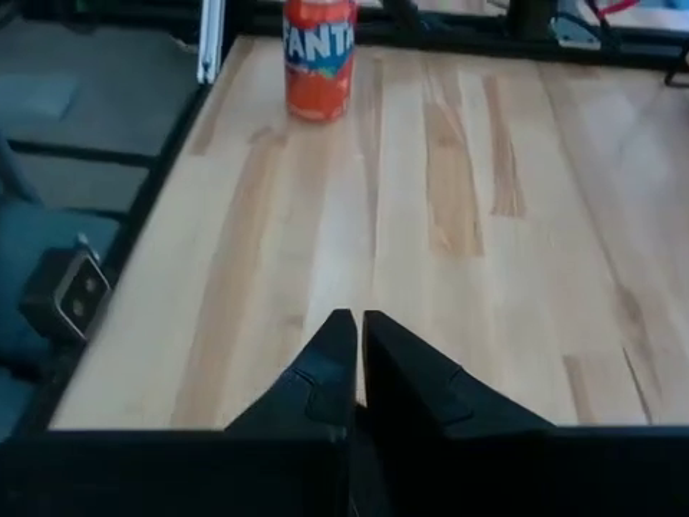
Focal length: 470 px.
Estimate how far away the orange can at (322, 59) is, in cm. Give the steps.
Real size ≈ 6.2 cm
Edge pixels: (285, 58), (352, 61)
Size in pixels = √((352 - 285)² + (61 - 58)²) = 67 px
Distance from the camera = focal length · real size / size in pixels = 470 · 6.2 / 67 = 43.5 cm
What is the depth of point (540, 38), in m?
0.56
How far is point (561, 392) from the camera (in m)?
0.30
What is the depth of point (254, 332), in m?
0.32
